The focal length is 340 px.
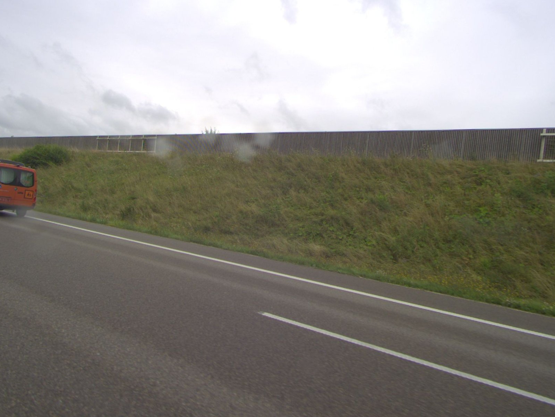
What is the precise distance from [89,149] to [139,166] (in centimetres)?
1421

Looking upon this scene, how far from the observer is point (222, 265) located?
32.3ft

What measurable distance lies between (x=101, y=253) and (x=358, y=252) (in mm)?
11033

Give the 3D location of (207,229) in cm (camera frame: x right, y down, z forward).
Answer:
(-423, 124, 2039)

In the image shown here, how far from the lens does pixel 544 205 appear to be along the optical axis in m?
16.2

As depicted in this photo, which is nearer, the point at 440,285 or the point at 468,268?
the point at 440,285

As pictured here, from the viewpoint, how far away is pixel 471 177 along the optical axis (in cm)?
1942

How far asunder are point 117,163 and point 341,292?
105 feet

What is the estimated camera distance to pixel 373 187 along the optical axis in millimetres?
20423

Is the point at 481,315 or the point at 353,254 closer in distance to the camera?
the point at 481,315

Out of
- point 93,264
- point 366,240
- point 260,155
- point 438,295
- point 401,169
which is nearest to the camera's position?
point 93,264

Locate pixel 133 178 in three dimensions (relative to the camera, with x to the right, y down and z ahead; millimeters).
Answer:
(-12830, -2589, 29950)

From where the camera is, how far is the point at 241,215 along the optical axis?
20.8 m

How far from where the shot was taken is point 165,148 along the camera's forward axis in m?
35.1

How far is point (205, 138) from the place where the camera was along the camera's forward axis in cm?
3252

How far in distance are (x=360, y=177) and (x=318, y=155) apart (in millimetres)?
4466

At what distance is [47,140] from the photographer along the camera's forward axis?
46636 mm

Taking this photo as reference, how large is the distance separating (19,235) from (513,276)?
17183 mm

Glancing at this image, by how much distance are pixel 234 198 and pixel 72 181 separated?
1871 cm

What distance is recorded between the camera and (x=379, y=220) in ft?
58.4

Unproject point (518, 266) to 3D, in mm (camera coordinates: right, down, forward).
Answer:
(8886, 2081, 13101)

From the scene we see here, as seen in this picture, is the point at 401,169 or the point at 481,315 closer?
the point at 481,315

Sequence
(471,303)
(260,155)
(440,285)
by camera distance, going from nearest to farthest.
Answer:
(471,303) → (440,285) → (260,155)
